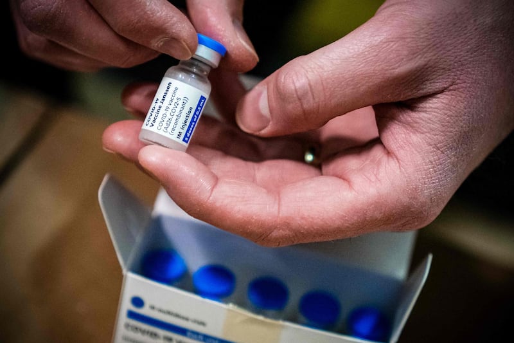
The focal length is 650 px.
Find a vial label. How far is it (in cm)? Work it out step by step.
Position in the image: (175, 110)
Edges: (164, 135), (187, 83)
Span in the image = sqrt((187 - 164)^2 + (135 - 83)^2) = 57 px
Physical span: about 1.7 cm
Depth = focal length * physical span / span in the image = 650 * 1.7 / 57 = 19.4 cm
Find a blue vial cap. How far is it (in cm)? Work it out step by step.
Position in the image: (163, 266)
Edges: (142, 262), (186, 269)
Span in the image = sqrt((186 - 142)^2 + (269 - 262)^2) = 45 px
Physical span: about 1.5 cm
Depth = focal length * physical span / span in the image = 650 * 1.5 / 45 = 21.7 cm
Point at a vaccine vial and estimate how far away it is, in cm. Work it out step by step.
Position in the image: (182, 98)
Edges: (157, 143), (212, 40)
Span in the image = sqrt((212 - 157)^2 + (143 - 40)^2) = 117 px
Physical span: about 3.5 cm
Depth = focal length * physical span / span in the image = 650 * 3.5 / 117 = 19.4 cm
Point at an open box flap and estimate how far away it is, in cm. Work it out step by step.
Position in the image: (123, 216)
Edges: (112, 176), (125, 269)
Span in the image = sqrt((125 - 112)^2 + (269 - 176)^2) = 94 px
Physical span: about 3.1 cm
Depth = focal length * physical span / span in the image = 650 * 3.1 / 94 = 21.4 cm
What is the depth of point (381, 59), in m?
0.18
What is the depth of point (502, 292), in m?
0.27
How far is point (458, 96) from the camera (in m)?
0.19
